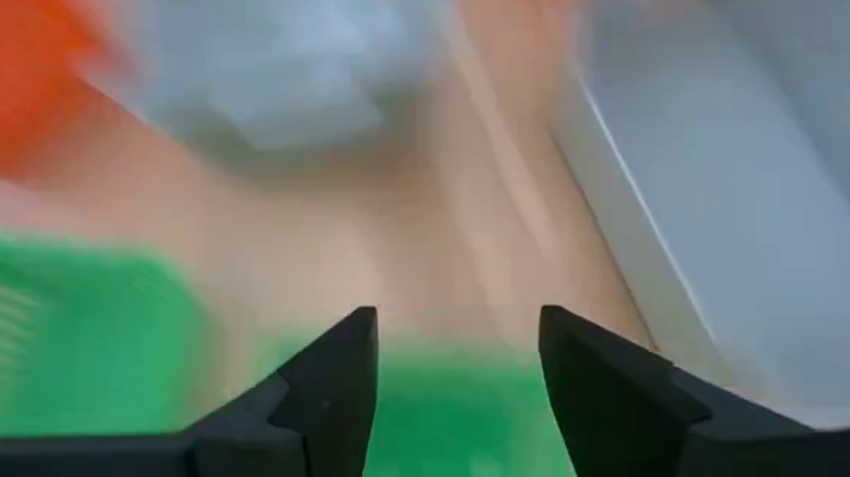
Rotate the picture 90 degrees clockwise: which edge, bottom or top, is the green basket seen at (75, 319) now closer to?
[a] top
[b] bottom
a

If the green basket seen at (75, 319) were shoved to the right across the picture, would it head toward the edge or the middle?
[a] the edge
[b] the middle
b

